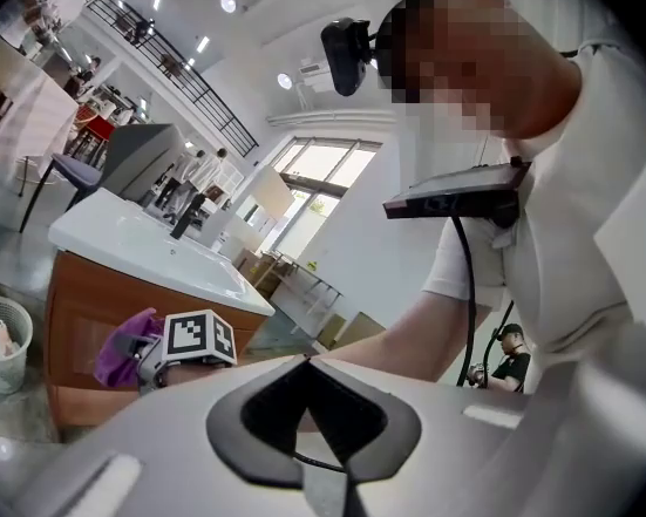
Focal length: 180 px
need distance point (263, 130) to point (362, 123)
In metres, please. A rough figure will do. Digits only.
4.3
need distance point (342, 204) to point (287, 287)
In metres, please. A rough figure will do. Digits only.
2.0
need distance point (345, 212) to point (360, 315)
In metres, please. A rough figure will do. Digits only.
2.0
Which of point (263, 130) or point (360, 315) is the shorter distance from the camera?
point (360, 315)
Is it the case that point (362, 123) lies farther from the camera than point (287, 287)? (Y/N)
Y
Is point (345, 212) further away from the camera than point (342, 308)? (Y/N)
Y
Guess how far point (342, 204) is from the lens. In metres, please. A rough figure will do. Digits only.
3.6
